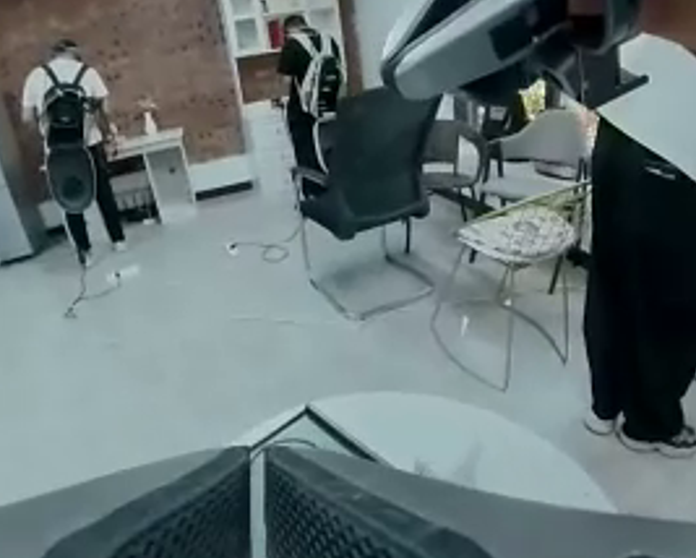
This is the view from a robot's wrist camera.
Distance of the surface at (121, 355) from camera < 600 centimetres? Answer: Yes.
